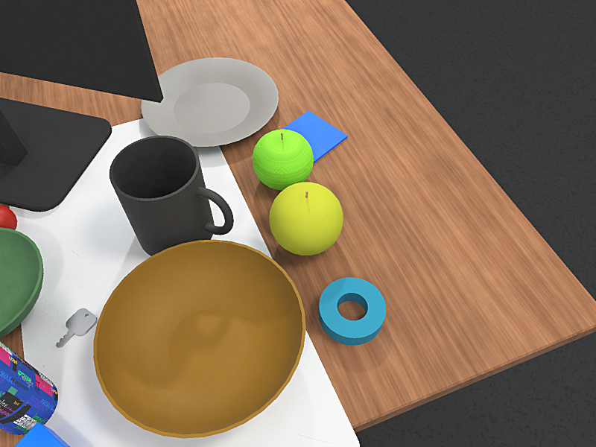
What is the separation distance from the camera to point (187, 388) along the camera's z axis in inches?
18.11

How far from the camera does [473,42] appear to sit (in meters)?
2.047

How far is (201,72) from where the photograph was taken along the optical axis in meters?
0.738

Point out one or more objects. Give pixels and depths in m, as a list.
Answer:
- plate (212, 101): 0.709 m
- key (78, 325): 0.499 m

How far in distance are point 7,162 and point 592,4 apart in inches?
100.66

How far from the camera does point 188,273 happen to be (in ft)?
1.692

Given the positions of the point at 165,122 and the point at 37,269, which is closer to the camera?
the point at 37,269

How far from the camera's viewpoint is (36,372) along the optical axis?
1.393ft

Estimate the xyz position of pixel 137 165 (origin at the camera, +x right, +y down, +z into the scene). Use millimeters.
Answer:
(-177, -64, 528)

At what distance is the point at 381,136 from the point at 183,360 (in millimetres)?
397

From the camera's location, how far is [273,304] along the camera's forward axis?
1.628 feet

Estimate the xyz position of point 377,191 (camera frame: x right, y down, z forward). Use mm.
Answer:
(101, -41, 613)

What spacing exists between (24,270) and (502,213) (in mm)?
563

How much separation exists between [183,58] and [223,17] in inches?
5.21

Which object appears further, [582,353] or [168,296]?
[582,353]

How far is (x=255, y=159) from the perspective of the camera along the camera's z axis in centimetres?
57.8

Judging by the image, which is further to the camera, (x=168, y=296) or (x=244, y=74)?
(x=244, y=74)

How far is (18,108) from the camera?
691 mm
